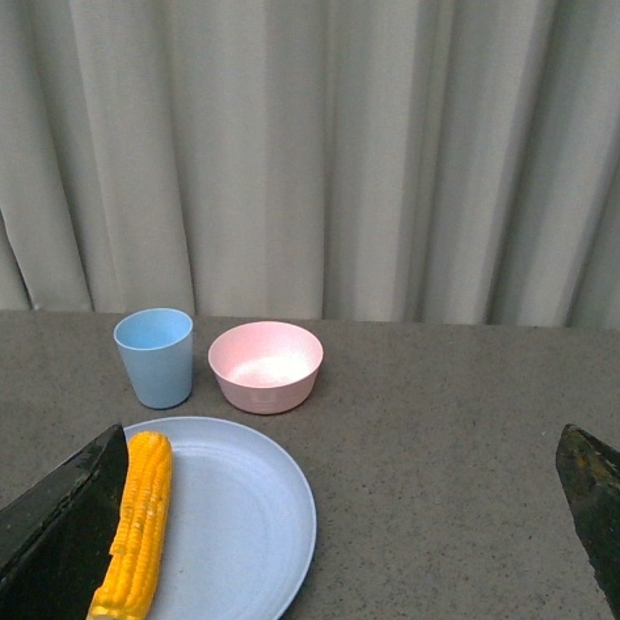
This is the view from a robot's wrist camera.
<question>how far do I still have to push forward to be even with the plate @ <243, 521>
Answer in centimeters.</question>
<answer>20 cm.</answer>
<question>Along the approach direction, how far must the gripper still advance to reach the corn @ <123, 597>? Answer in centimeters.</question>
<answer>11 cm.</answer>
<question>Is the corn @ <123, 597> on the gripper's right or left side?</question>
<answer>Left.</answer>
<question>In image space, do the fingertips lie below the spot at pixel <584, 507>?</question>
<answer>No.</answer>
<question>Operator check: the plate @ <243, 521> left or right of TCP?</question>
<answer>Left.</answer>
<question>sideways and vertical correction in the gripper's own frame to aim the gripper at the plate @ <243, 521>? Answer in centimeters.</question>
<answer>5 cm to the left, 28 cm down.</answer>
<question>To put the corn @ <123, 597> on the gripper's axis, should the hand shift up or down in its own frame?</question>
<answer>Down.</answer>
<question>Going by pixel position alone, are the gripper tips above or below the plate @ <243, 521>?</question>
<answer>Above.</answer>
